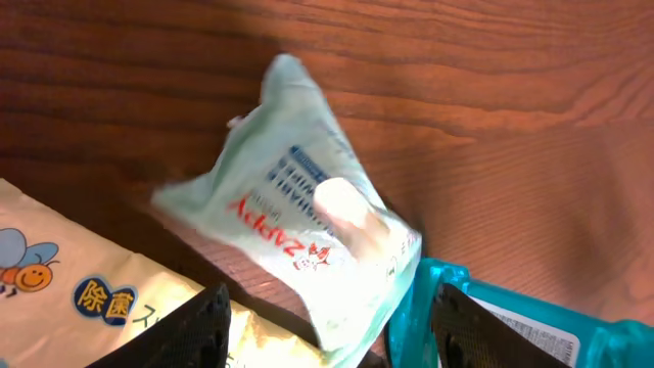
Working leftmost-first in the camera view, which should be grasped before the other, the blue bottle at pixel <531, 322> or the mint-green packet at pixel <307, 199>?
The mint-green packet.
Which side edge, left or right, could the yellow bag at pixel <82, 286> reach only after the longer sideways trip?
Right.
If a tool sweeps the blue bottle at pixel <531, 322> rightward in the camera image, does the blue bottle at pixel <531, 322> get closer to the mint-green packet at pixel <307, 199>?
No.
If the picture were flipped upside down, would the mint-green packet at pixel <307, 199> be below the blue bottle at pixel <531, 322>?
Yes.
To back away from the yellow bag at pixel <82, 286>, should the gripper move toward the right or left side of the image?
Right.
